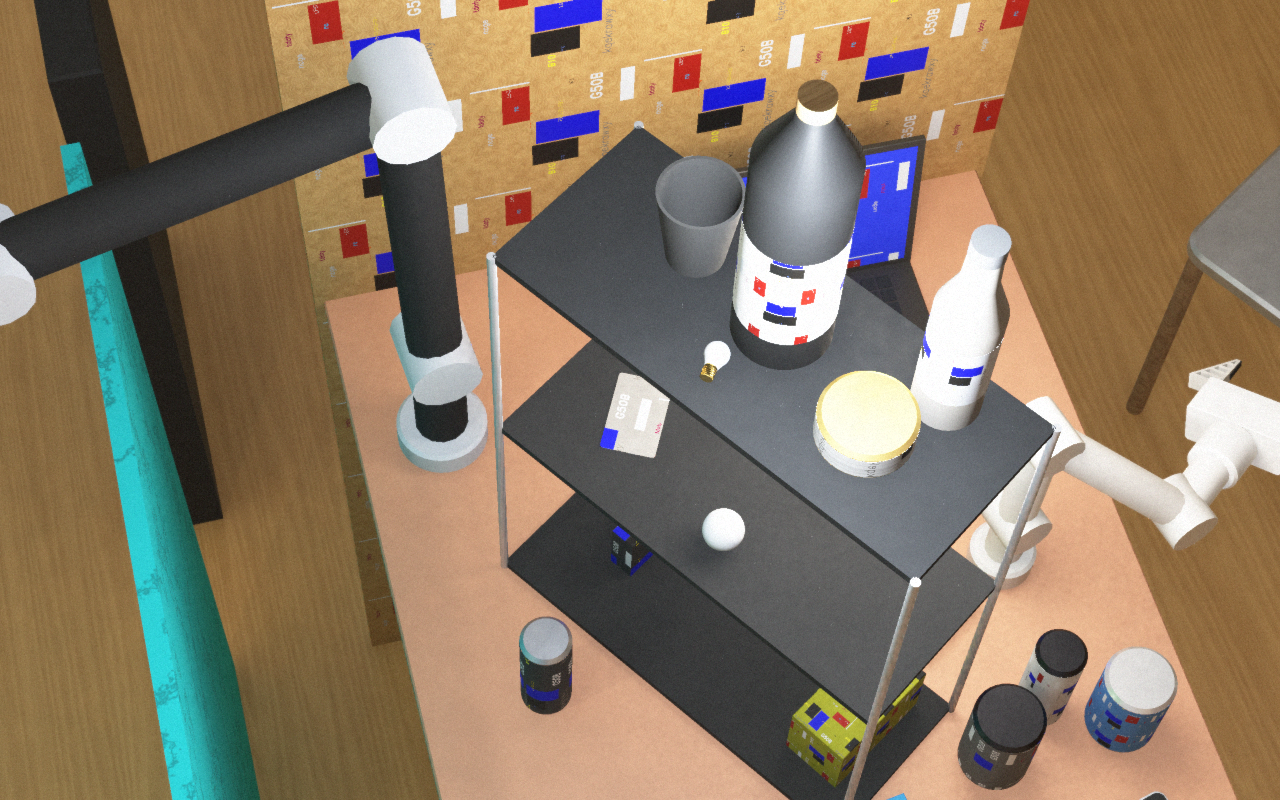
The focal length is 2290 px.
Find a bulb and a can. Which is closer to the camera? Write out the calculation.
Bulb: pixel (714, 359), depth ≈ 189.0 cm
Can: pixel (1001, 736), depth ≈ 226.5 cm
Depths: 189.0 < 226.5
Closer: bulb
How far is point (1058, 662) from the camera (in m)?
2.28
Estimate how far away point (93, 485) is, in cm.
356.7
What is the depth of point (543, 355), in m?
2.60
